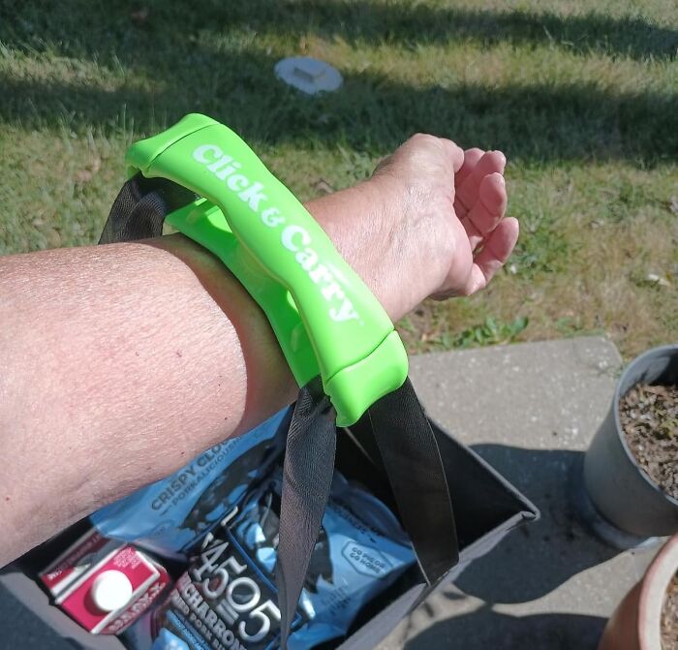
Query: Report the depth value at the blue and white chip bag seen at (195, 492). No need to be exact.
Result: 72 cm
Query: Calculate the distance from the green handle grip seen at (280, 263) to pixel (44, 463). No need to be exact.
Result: 16 cm
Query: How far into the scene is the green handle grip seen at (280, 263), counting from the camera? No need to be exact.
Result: 56 cm
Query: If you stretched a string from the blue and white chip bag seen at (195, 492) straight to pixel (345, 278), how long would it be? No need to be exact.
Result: 23 cm
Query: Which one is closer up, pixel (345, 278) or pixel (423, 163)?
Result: Pixel (345, 278)
